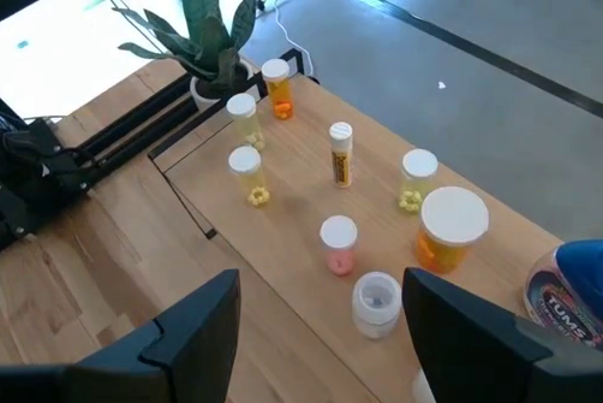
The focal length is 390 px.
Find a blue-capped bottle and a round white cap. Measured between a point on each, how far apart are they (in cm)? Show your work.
Blue-capped bottle: pixel (597, 283), depth ≈ 21.4 cm
Round white cap: pixel (338, 227), depth ≈ 28.3 cm
Difference in the image plane ≈ 13.9 cm
Depth difference = 28.3 - 21.4 = 6.9 cm
Distance = √(difference in the image plane² + depth difference²) = √(13.9² + 6.9²) = 15.5 cm
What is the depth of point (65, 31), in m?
2.25
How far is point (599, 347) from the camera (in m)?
0.23
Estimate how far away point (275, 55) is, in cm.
202.8
